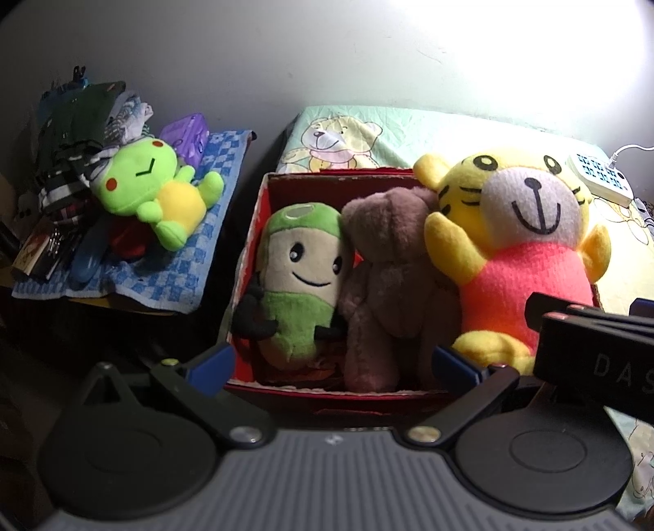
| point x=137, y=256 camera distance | 39 cm |
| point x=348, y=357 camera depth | 21 cm |
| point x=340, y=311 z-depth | 22 cm |
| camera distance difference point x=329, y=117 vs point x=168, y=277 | 17 cm |
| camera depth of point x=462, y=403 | 7 cm |
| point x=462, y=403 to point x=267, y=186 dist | 24 cm |
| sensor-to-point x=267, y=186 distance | 27 cm |
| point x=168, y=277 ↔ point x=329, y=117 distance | 42 cm |
